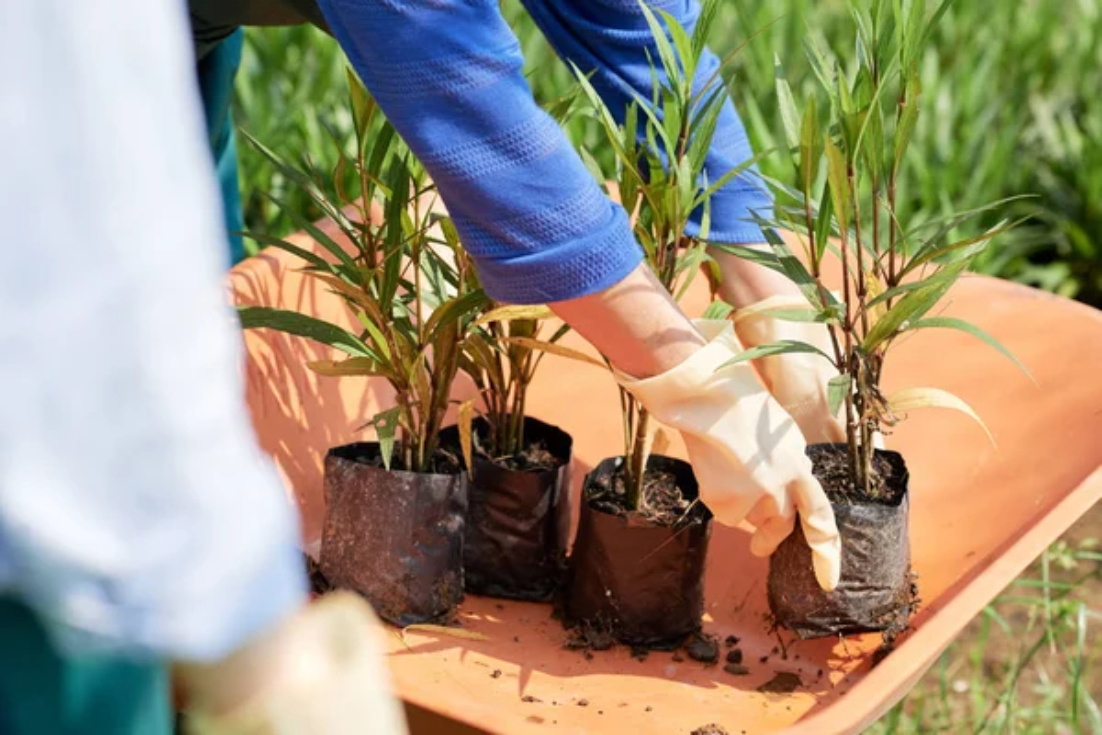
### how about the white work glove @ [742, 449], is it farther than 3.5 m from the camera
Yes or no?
no

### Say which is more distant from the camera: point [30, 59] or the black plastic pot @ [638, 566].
The more distant is the black plastic pot @ [638, 566].

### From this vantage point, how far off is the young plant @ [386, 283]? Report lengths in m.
Its depth is about 1.636 m.

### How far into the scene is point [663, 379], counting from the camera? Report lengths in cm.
It's 153.0 cm away.

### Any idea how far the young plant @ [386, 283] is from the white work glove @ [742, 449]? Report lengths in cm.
approx 27.5 cm

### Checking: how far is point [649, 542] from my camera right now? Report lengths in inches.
Point [649, 542] sits about 64.3 in away.

